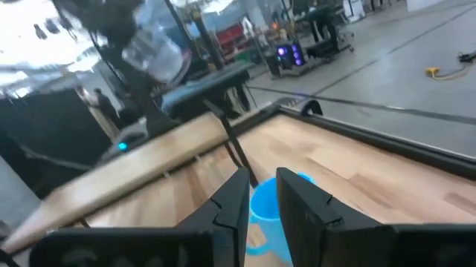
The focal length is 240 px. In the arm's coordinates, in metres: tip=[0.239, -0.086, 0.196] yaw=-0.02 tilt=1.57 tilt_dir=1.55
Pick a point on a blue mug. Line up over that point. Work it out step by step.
Blue mug: at (263, 202)
Where the gripper would land: below the image
Error right in the image ≈ -0.030 m
Error up in the image ≈ 0.172 m
Image right, in the arm's axes = (cos(yaw), sin(yaw)) = (cos(-0.02), sin(-0.02)) = (1.000, -0.020)
Image up, in the arm's axes = (-sin(yaw), cos(yaw)) = (0.020, 1.000)
Move = error right * image right + error up * image up = -0.030 * (1.000, -0.020) + 0.172 * (0.020, 1.000) = (-0.027, 0.173) m
Goal = tip + move = (0.239, -0.086) + (-0.027, 0.173) = (0.212, 0.087) m
Length of the move = sqrt((-0.027)^2 + 0.173^2) = 0.175 m
Lined up before moving (within 0.02 m)? 0.175 >= 0.02, so no
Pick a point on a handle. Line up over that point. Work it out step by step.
Handle: at (255, 251)
Where the gripper would land: below the image
Error right in the image ≈ -0.067 m
Error up in the image ≈ 0.164 m
Image right, in the arm's axes = (cos(yaw), sin(yaw)) = (cos(-0.02), sin(-0.02)) = (1.000, -0.020)
Image up, in the arm's axes = (-sin(yaw), cos(yaw)) = (0.020, 1.000)
Move = error right * image right + error up * image up = -0.067 * (1.000, -0.020) + 0.164 * (0.020, 1.000) = (-0.064, 0.165) m
Goal = tip + move = (0.239, -0.086) + (-0.064, 0.165) = (0.175, 0.079) m
Length of the move = sqrt((-0.064)^2 + 0.165^2) = 0.177 m
Lined up before moving (within 0.02 m)? 0.177 >= 0.02, so no
